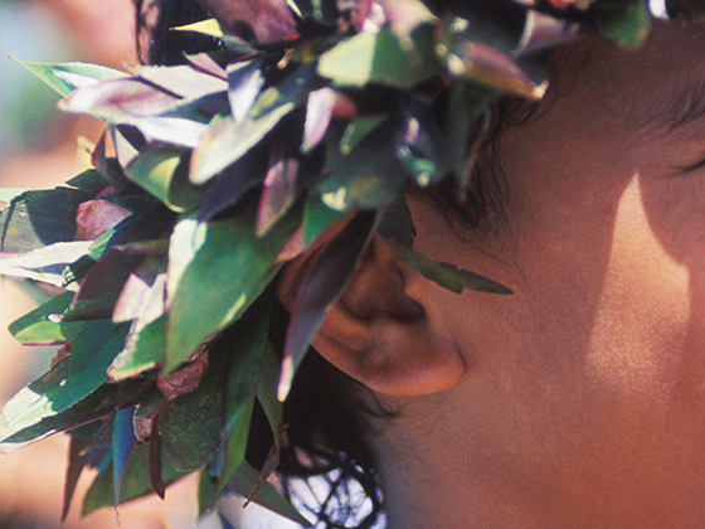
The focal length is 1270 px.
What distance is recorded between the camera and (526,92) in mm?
987

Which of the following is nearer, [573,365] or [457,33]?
[457,33]

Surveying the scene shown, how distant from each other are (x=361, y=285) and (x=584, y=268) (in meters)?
0.23

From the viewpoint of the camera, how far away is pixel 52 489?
2836 mm

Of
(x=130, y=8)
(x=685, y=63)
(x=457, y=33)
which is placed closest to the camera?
(x=457, y=33)

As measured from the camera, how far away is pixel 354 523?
6.28ft

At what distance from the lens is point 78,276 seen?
4.23ft

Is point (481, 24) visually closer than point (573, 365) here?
Yes

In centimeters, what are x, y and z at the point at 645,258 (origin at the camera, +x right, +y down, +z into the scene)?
(27, -1, 120)

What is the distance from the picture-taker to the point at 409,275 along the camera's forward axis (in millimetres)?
1279

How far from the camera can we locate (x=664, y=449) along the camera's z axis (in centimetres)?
125

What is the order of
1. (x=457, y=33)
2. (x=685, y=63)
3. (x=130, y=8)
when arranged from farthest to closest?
(x=130, y=8) > (x=685, y=63) > (x=457, y=33)

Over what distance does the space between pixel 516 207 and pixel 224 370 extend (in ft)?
1.09

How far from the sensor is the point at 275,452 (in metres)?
1.34

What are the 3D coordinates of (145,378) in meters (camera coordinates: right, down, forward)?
(-0.21, 0.12, 1.29)

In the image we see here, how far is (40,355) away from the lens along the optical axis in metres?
2.92

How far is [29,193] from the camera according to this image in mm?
1388

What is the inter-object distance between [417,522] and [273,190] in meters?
0.61

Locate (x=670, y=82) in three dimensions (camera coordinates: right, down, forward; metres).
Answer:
(0.29, -0.17, 1.19)

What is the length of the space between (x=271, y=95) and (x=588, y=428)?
477mm

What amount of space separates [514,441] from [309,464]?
2.35 ft

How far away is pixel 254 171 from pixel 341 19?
144 millimetres

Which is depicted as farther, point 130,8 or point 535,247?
point 130,8
